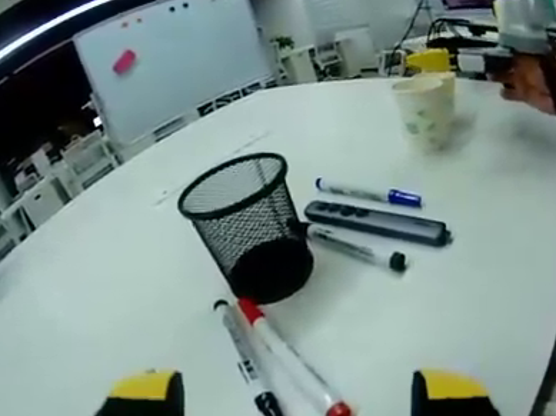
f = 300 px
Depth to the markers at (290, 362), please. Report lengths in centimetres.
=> 18.2
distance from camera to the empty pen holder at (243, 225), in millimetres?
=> 201
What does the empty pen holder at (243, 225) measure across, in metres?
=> 0.073
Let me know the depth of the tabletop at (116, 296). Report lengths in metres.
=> 0.320
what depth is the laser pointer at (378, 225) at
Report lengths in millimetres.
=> 268
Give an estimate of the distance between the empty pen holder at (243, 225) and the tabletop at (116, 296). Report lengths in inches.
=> 9.4
